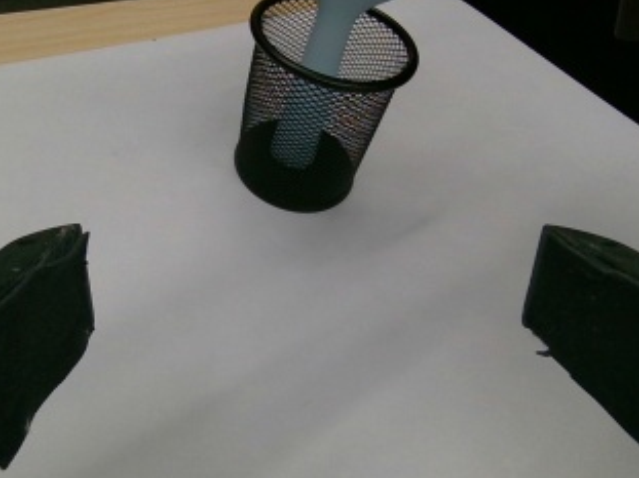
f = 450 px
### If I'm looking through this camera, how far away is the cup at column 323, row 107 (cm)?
22.3

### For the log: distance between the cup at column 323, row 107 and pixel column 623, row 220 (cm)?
28.9

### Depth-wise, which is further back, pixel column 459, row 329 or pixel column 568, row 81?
pixel column 568, row 81

